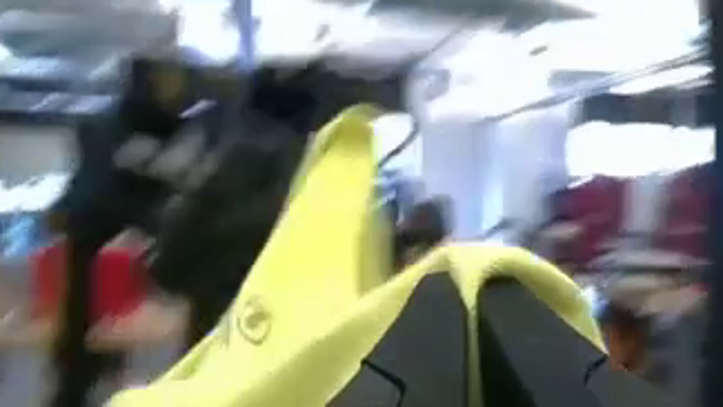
How far are the surface at 428,78 and the surface at 452,107 from each other? Answer: approx. 0.25m
Find the distance between the surface at 630,107 and the camera. Answer: approx. 4.44m
Tell me the distance from the camera to the surface at 612,154. Answer: approx. 4.46m
Looking at this photo, what's the depth of the surface at 428,78? Answer: approx. 4.69m
